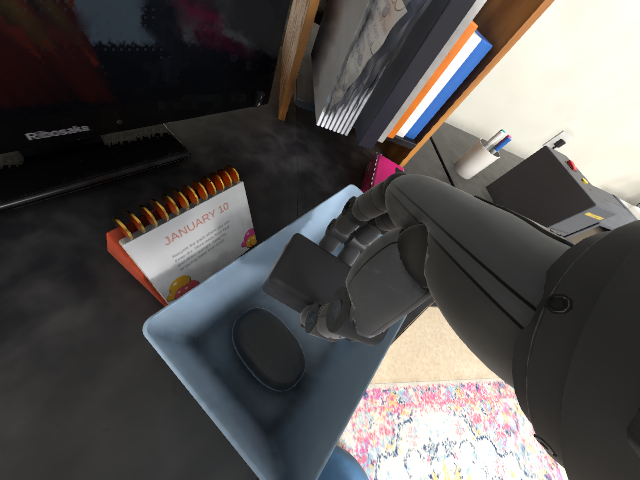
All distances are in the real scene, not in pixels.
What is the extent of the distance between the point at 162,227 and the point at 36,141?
0.20 m

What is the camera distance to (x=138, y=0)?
0.23 m

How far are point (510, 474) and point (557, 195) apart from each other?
136.1 cm

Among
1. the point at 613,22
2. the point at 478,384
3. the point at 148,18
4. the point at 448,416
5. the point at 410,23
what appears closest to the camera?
the point at 148,18

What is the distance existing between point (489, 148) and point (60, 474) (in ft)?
3.40

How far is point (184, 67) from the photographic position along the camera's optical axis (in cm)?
30.5

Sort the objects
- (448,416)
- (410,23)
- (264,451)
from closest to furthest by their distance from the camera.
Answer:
(264,451)
(410,23)
(448,416)

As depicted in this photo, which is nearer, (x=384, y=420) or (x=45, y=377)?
(x=45, y=377)

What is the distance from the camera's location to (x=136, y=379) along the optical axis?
22.6 cm

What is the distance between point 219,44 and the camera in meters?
0.32

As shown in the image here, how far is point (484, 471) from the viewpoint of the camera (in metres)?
1.05

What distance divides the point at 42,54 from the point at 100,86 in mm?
47

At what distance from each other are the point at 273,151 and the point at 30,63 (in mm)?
306

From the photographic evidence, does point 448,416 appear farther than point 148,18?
Yes

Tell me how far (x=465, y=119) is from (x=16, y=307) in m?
1.31

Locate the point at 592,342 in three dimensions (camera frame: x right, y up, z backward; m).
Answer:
(0.042, -0.016, -0.035)

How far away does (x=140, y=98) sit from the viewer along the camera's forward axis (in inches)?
11.63

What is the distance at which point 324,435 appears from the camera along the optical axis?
19.1 centimetres

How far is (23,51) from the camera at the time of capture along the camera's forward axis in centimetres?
20.2

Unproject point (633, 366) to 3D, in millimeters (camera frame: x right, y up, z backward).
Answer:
(43, -17, -31)

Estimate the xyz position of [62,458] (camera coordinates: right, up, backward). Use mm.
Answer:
(-209, -177, -186)

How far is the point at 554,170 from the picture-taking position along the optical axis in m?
0.60

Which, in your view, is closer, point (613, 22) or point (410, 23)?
point (410, 23)
